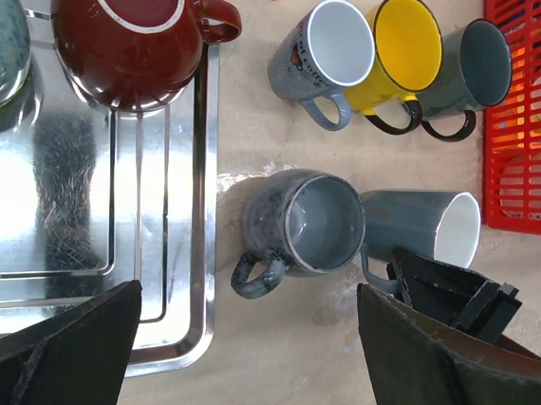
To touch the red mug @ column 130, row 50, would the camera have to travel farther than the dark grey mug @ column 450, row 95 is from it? no
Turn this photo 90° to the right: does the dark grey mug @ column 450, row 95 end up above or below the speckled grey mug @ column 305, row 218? below
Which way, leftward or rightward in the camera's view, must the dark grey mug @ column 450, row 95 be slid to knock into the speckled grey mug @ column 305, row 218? leftward
